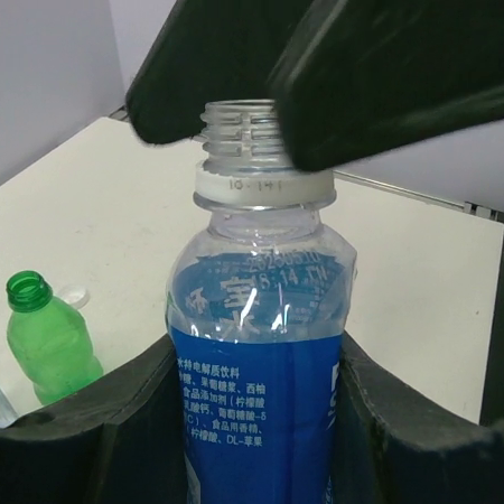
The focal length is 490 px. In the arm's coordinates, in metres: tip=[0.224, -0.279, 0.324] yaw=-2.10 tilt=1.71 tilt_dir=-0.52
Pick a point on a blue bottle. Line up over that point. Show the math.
Blue bottle: at (261, 277)
Going straight down, the gripper lands at: (264, 329)
Gap right in the image ~ -0.001 m
Gap up in the image ~ -0.025 m (measured in the arm's xy plane; from this camera angle, the point appears above the landing spot)
Image right, in the arm's axes = (cos(yaw), sin(yaw)) = (cos(-2.10), sin(-2.10)) = (-0.505, -0.863)
Image up, in the arm's axes = (-sin(yaw), cos(yaw)) = (0.863, -0.505)
Move = gap right * image right + gap up * image up = -0.001 * (-0.505, -0.863) + (-0.025) * (0.863, -0.505) = (-0.021, 0.013) m
Goal = tip + move = (0.224, -0.279) + (-0.021, 0.013) = (0.203, -0.266) m
Distance to move = sqrt((-0.021)**2 + 0.013**2) = 0.025 m
Lined up before the move (within 0.02 m)? 0.025 >= 0.02, so no
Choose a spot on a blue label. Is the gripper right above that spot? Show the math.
Blue label: at (258, 386)
Going straight down, the gripper lands at: (264, 329)
Gap right in the image ~ 0.000 m
Gap up in the image ~ -0.043 m
Image right, in the arm's axes = (cos(yaw), sin(yaw)) = (cos(-2.10), sin(-2.10)) = (-0.505, -0.863)
Image up, in the arm's axes = (-sin(yaw), cos(yaw)) = (0.863, -0.505)
Move = gap right * image right + gap up * image up = 0.000 * (-0.505, -0.863) + (-0.043) * (0.863, -0.505) = (-0.037, 0.022) m
Goal = tip + move = (0.224, -0.279) + (-0.037, 0.022) = (0.187, -0.257) m
Distance to move = sqrt((-0.037)**2 + 0.022**2) = 0.043 m
Lined up (within 0.02 m)? 0.043 >= 0.02, so no
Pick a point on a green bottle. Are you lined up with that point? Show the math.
Green bottle: at (47, 333)
Going straight down, the gripper lands at: (264, 329)
Gap right in the image ~ -0.171 m
Gap up in the image ~ 0.148 m
Image right, in the arm's axes = (cos(yaw), sin(yaw)) = (cos(-2.10), sin(-2.10)) = (-0.505, -0.863)
Image up, in the arm's axes = (-sin(yaw), cos(yaw)) = (0.863, -0.505)
Move = gap right * image right + gap up * image up = -0.171 * (-0.505, -0.863) + 0.148 * (0.863, -0.505) = (0.214, 0.073) m
Goal = tip + move = (0.224, -0.279) + (0.214, 0.073) = (0.438, -0.206) m
Distance to move = sqrt(0.214**2 + 0.073**2) = 0.226 m
Lined up (within 0.02 m)? 0.226 >= 0.02, so no
